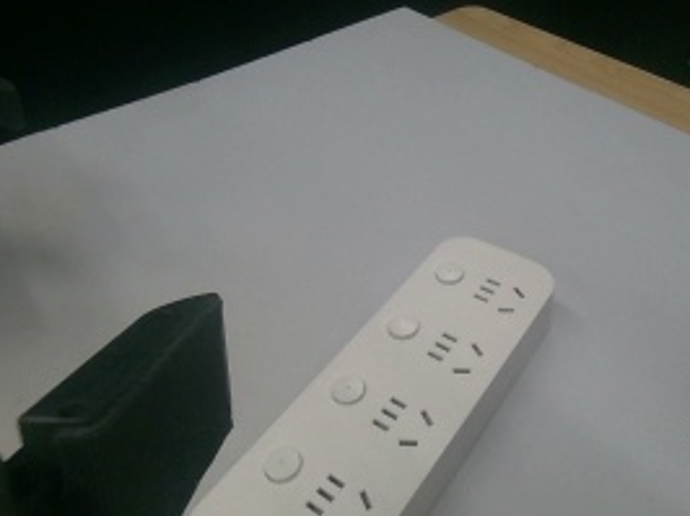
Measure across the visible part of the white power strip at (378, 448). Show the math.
True span: about 7.2 cm
Edges: (309, 385), (434, 499)
Apparent span = sqrt((434 - 309)^2 + (499 - 385)^2) = 169 px
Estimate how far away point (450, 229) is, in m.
0.367
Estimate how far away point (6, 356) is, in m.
0.311
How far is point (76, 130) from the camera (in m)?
0.478
